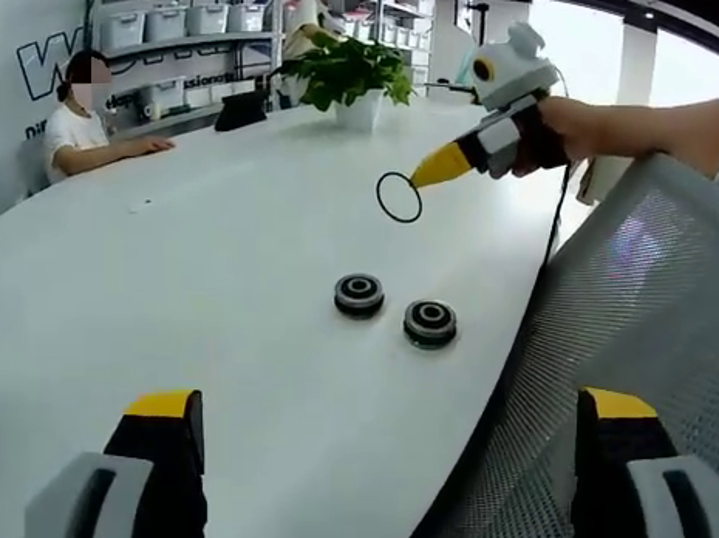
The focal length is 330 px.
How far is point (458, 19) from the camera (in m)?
1.687
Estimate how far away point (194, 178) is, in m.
0.564
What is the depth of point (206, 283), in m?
0.295
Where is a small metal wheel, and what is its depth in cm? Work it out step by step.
Location: (357, 296)
Opposite edges: (334, 296), (384, 296)
Span in the image = 384 − 334 = 50 px
True span ≈ 4.2 cm
Distance = focal length × true span / span in the image = 330 × 4.2 / 50 = 27.7 cm
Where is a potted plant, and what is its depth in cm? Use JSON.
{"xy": [348, 71], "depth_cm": 81.7}
